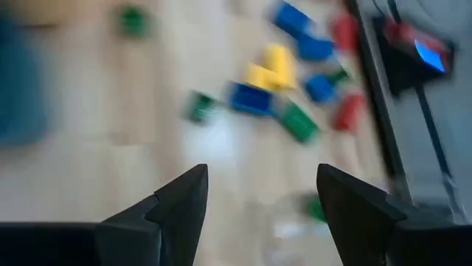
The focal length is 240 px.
**Question:** If the red block at (346, 118) switched sides relative to the gripper, would it end up on the camera's right?
**Answer:** no

**Question:** In the camera's view, which direction should the gripper travel to reach the small green block at (296, 120), right or left?
**Answer:** right

**Question:** Would a rule saying the gripper must be to the right of the small green block at (296, 120), in the camera's view, be satisfied?
**Answer:** no

**Question:** To push the red block at (346, 118) out of the shot without it ever being centred, should the camera turn left or right?
**Answer:** left

